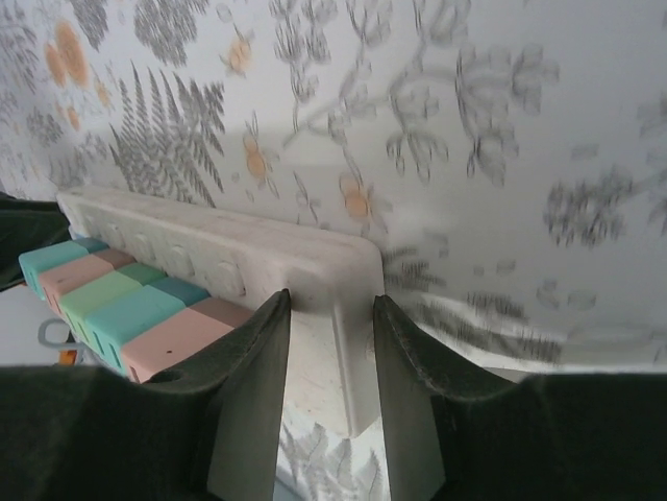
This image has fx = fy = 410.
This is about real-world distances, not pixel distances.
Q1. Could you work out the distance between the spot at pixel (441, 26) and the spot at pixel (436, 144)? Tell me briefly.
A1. approx 1.2 inches

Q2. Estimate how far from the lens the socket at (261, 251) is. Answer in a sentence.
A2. I'd estimate 6.1 inches.

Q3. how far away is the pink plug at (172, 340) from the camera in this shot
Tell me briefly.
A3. Approximately 6.5 inches.

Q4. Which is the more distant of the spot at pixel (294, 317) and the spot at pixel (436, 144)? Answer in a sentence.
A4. The more distant is the spot at pixel (294, 317).

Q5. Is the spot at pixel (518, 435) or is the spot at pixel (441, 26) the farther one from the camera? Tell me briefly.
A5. The spot at pixel (441, 26), by depth.

